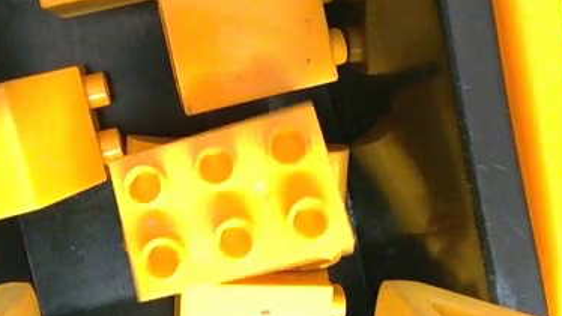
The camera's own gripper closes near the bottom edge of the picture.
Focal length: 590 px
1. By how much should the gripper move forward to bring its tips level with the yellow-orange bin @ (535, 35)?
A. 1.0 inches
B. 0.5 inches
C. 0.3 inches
A
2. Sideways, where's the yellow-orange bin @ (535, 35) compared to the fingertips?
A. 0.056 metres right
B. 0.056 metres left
A
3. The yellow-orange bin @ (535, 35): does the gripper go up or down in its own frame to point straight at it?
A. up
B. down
A
